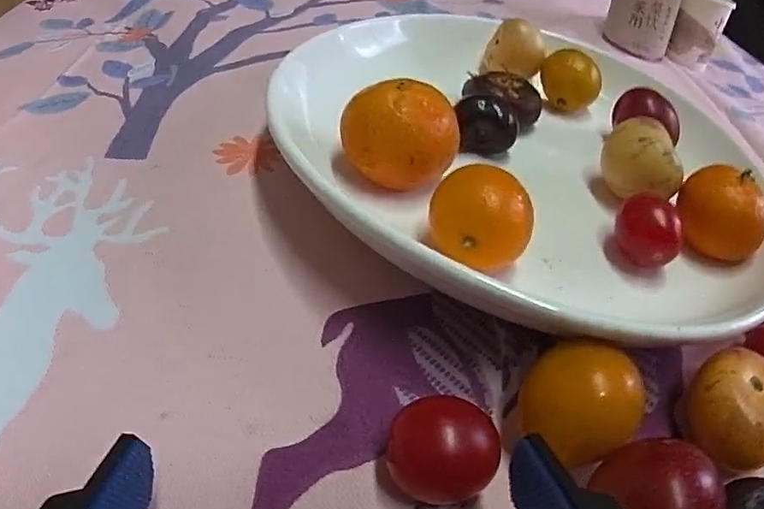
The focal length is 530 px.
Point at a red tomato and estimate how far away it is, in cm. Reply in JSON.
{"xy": [443, 449], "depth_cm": 12.4}
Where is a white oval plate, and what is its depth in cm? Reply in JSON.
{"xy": [636, 289], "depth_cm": 17.9}
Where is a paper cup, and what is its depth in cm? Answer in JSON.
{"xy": [702, 23], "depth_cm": 35.5}
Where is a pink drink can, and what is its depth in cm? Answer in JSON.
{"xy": [642, 4], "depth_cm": 35.2}
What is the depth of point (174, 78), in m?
0.291
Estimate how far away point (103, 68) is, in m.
0.307
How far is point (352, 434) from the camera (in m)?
0.151
